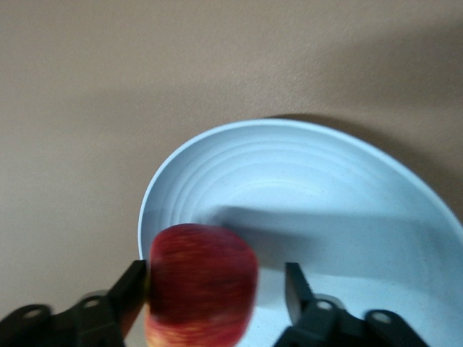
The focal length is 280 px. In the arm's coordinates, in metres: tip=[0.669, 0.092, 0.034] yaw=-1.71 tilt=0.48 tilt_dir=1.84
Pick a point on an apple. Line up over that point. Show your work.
Apple: at (203, 267)
Spot straight below the gripper: (216, 282)
Error right in the image ≈ 0.004 m
Error up in the image ≈ 0.022 m
Image right, in the arm's axes = (cos(yaw), sin(yaw)) = (cos(-1.71), sin(-1.71)) = (-0.139, -0.990)
Image up, in the arm's axes = (-sin(yaw), cos(yaw)) = (0.990, -0.139)
Move = error right · image right + error up · image up = 0.004 · (-0.139, -0.990) + 0.022 · (0.990, -0.139) = (0.021, -0.007) m
New position = tip + move = (0.669, 0.092) + (0.021, -0.007) = (0.690, 0.085) m
Length of the move = √(0.021² + (-0.007)²) = 0.022 m
Lined up to begin with (within 0.02 m)? 0.022 ≥ 0.02, so no
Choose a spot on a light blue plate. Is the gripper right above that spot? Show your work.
Light blue plate: at (315, 198)
Spot straight below the gripper: (216, 282)
Error right in the image ≈ 0.049 m
Error up in the image ≈ 0.048 m
Image right, in the arm's axes = (cos(yaw), sin(yaw)) = (cos(-1.71), sin(-1.71)) = (-0.139, -0.990)
Image up, in the arm's axes = (-sin(yaw), cos(yaw)) = (0.990, -0.139)
Move = error right · image right + error up · image up = 0.049 · (-0.139, -0.990) + 0.048 · (0.990, -0.139) = (0.041, -0.055) m
New position = tip + move = (0.669, 0.092) + (0.041, -0.055) = (0.710, 0.037) m
Length of the move = √(0.041² + (-0.055)²) = 0.069 m
Lined up (within 0.02 m)? 0.069 ≥ 0.02, so no
